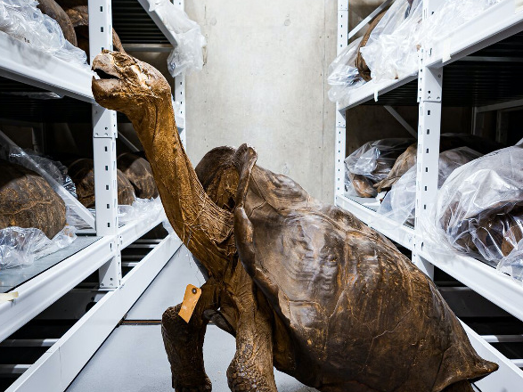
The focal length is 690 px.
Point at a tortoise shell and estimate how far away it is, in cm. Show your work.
Pixel: (346, 300)
Edges: (239, 193), (439, 390)
Size in pixels = sqrt((439 - 239)**2 + (390 - 193)**2) = 281 px
Actual size ~ 67.9 cm
Depth = focal length * actual size / size in pixels = 690 * 67.9 / 281 = 166.7 cm
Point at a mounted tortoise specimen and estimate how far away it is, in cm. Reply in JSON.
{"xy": [293, 289], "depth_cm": 158.7}
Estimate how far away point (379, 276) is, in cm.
165.8
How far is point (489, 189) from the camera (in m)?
2.023
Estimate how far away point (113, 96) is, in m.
1.424
